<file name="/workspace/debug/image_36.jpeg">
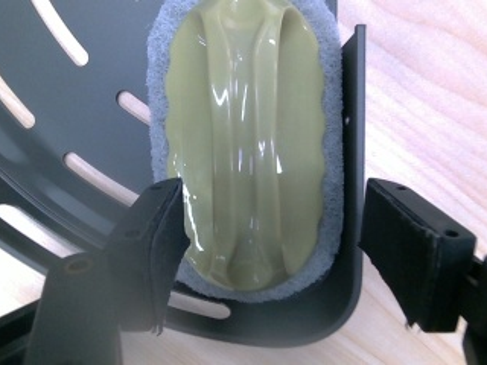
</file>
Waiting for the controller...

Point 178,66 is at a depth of 5 inches.
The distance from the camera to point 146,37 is 6 inches.
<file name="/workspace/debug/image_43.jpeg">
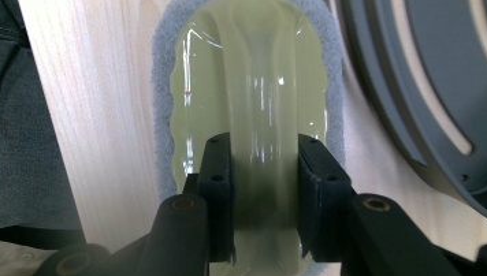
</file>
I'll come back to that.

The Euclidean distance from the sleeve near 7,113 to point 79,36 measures 5 inches.
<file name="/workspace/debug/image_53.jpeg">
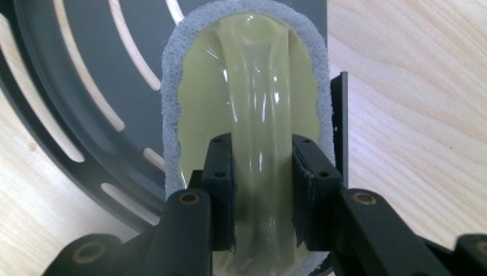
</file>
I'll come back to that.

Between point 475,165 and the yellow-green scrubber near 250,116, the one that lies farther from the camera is point 475,165.
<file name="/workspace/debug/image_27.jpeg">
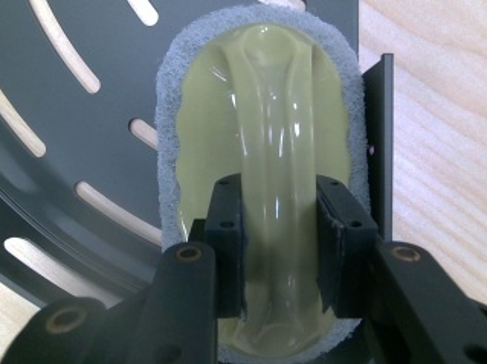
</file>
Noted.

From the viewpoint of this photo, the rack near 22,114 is 6 inches away.
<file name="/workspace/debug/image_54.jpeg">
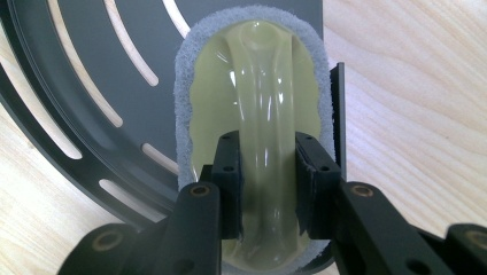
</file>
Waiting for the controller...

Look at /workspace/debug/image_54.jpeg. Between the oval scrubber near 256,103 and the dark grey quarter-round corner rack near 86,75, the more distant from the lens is the dark grey quarter-round corner rack.
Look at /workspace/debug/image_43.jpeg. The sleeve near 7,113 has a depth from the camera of 10 inches.
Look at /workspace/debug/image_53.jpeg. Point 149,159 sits 8 inches from the camera.
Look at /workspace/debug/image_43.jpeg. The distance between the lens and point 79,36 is 7 inches.
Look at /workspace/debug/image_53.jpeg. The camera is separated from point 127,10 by 7 inches.
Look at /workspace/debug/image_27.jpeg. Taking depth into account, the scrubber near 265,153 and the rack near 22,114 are 5 inches apart.
